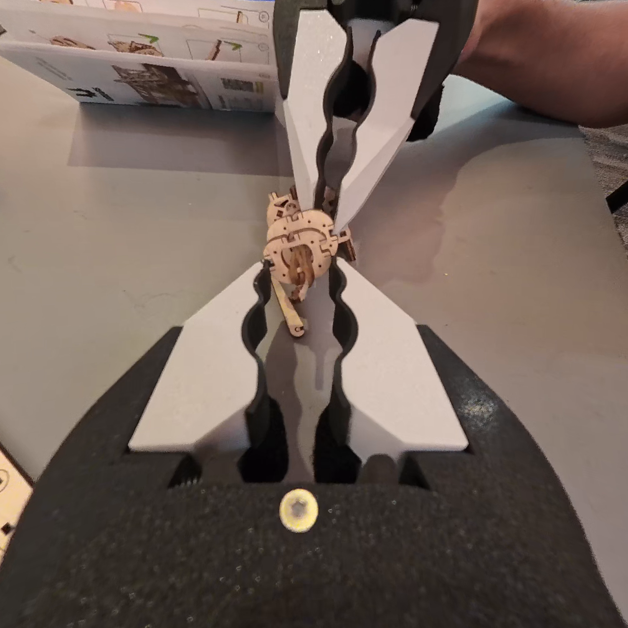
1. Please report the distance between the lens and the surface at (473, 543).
1.9 inches
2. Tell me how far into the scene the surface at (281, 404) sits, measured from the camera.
6.4 inches
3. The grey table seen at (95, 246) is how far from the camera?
7.4 inches
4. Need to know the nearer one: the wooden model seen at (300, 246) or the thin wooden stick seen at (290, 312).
the wooden model
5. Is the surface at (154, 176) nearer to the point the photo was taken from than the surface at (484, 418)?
no
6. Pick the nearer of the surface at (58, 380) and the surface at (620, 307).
the surface at (58, 380)
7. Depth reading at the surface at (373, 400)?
2.9 inches
